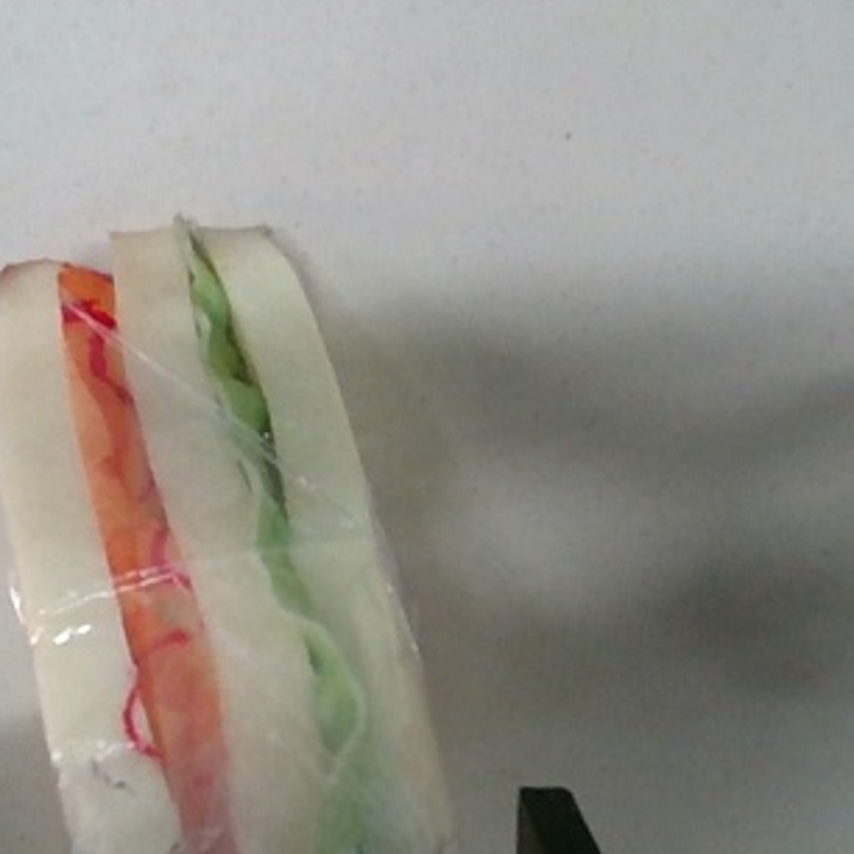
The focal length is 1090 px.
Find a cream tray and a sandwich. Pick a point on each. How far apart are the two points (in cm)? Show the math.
Cream tray: pixel (668, 73), depth: about 17.4 cm
Sandwich: pixel (221, 685), depth: about 12.9 cm
Gap across the image: about 11.1 cm
Depth gap = 17.4 - 12.9 = 4.5 cm
Total distance = sqrt(gap across the image^2 + depth gap^2) = sqrt(11.1^2 + 4.5^2) = 12.0 cm
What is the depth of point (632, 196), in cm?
17.8
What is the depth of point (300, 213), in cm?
17.9
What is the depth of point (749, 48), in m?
0.173
